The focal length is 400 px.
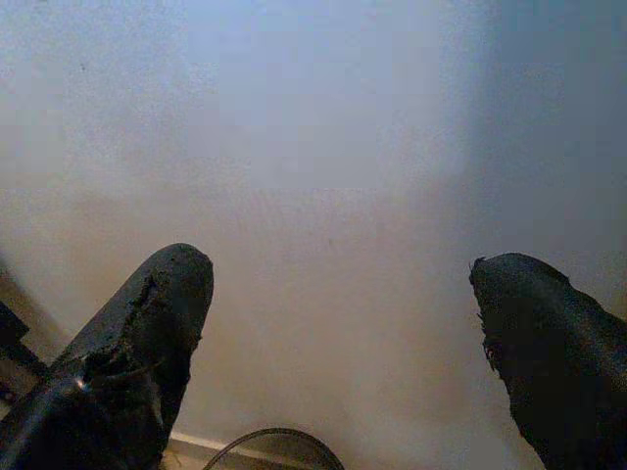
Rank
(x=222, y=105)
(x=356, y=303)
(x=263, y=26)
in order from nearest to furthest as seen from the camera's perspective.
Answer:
(x=263, y=26) → (x=222, y=105) → (x=356, y=303)

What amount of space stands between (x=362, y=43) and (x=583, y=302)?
20.1 cm

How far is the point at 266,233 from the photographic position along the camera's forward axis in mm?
377

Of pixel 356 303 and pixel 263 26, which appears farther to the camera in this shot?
pixel 356 303

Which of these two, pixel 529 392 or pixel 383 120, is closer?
pixel 529 392

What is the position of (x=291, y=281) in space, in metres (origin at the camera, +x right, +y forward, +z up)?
(-0.025, 0.416, -0.053)

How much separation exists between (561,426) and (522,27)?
20.2 centimetres

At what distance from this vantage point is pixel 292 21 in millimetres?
235

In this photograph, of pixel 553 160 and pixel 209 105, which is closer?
pixel 553 160

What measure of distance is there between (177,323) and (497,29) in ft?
0.712

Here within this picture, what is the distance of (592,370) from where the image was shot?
0.064 meters

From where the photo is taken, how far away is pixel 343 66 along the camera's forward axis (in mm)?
245

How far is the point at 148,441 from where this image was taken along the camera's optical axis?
2.64 inches

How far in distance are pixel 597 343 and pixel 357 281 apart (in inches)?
12.76

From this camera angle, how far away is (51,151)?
378 millimetres

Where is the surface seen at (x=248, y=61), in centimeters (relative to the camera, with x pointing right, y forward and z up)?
(-4.4, 26.2, 11.1)

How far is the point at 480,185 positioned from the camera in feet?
0.900

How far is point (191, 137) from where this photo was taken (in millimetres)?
321

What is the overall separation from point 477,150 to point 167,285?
0.231m

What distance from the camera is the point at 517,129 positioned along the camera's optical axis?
24.0 cm

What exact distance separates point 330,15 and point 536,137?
14.2cm

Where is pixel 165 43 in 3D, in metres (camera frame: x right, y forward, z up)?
(-0.103, 0.273, 0.128)

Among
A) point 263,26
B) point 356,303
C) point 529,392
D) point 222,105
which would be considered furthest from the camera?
point 356,303
